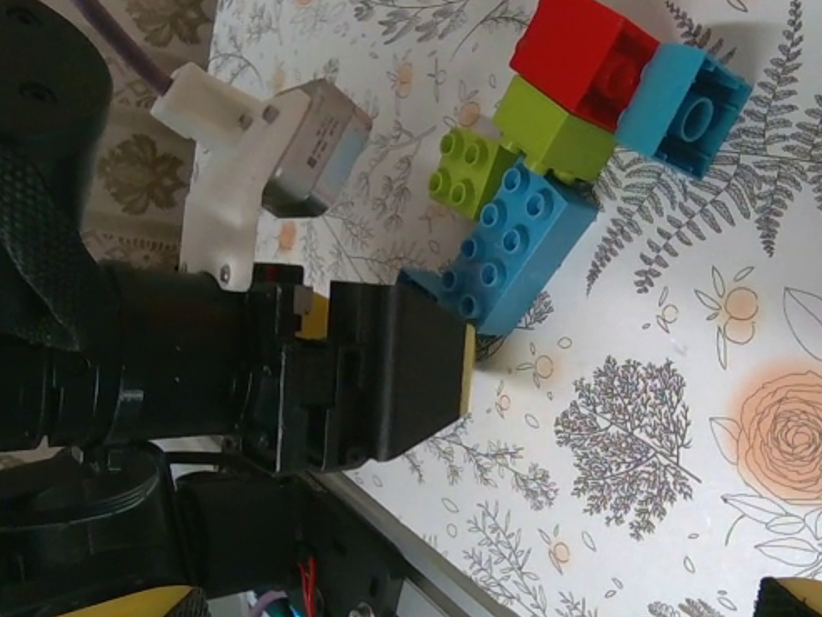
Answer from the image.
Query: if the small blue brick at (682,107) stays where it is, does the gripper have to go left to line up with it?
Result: No.
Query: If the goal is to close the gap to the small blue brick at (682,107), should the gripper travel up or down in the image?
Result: Up.
